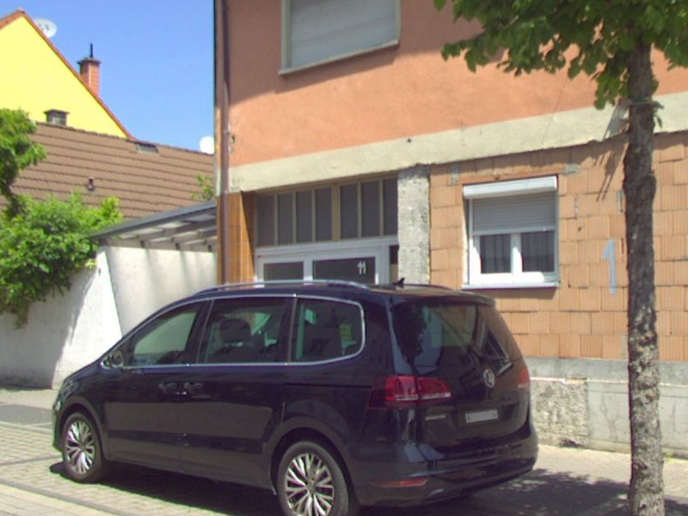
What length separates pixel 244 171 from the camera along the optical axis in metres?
13.0

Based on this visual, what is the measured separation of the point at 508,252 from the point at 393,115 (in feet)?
7.40

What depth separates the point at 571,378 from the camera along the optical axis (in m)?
9.39

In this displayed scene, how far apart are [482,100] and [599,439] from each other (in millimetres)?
3987

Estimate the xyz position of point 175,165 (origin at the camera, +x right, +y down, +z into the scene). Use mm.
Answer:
(-5481, -2950, 28851)

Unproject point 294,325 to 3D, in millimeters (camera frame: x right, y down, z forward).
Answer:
(-348, 471, 6234)

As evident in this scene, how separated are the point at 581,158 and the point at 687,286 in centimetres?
178

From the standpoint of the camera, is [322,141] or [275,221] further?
[275,221]

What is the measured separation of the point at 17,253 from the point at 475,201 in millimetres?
9099

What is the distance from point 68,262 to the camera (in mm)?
15887

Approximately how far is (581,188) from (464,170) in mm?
1539

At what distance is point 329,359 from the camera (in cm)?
581

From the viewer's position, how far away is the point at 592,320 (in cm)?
926

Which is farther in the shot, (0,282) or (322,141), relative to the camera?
(0,282)

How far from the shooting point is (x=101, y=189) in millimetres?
25682

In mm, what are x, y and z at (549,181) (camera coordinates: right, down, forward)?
(2287, -816, 9669)

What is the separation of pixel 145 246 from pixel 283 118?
5.02 meters

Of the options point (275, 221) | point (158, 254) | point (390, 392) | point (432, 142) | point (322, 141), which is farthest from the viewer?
point (158, 254)

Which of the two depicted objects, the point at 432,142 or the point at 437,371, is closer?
the point at 437,371

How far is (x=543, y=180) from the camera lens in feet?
31.9

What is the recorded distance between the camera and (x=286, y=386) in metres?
6.02

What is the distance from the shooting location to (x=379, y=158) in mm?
11285

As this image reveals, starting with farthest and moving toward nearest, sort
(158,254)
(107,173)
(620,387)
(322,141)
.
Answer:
1. (107,173)
2. (158,254)
3. (322,141)
4. (620,387)
